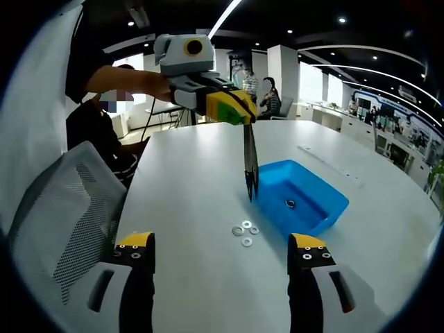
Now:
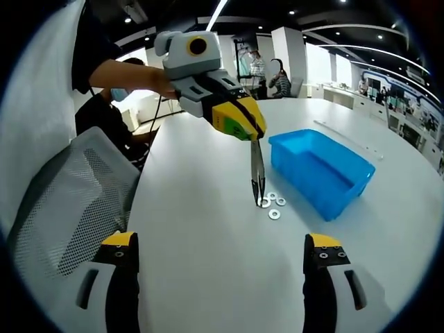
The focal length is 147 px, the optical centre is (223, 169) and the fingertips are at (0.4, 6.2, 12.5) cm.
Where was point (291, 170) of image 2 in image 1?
[266, 201]
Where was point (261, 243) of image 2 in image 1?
[234, 268]
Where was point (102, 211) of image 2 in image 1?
[92, 223]
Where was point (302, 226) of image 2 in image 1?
[272, 255]
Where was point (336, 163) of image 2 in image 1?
[312, 193]
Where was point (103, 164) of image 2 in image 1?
[93, 178]
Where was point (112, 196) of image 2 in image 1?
[101, 209]
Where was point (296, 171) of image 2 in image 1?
[271, 202]
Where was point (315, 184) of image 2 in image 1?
[288, 214]
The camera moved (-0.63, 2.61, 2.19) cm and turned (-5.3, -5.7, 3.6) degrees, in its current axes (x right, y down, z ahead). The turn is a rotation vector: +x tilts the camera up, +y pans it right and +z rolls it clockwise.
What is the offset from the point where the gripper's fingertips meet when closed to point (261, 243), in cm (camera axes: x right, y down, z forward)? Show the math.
In image 1: (234, 268)
Lens distortion: too large to triangulate
Estimated depth ≈ 14.5 cm
Right of the camera ≈ 4.3 cm
Down from the camera ≈ 8.3 cm
Offset = (right, down, depth) - fingertips = (4.3, 8.3, 14.5) - (0.4, 6.2, 12.5) = (3.9, 2.1, 2.0) cm
Between the fingers? no
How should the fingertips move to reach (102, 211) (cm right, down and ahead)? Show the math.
In image 1: (92, 223)
Lens distortion: too large to triangulate
Estimated depth ≈ 18.0 cm
Right of the camera ≈ -20.7 cm
Down from the camera ≈ 7.1 cm
Offset = (right, down, depth) - fingertips = (-20.7, 7.1, 18.0) - (0.4, 6.2, 12.5) = (-21.1, 0.9, 5.5) cm
Between the fingers? no
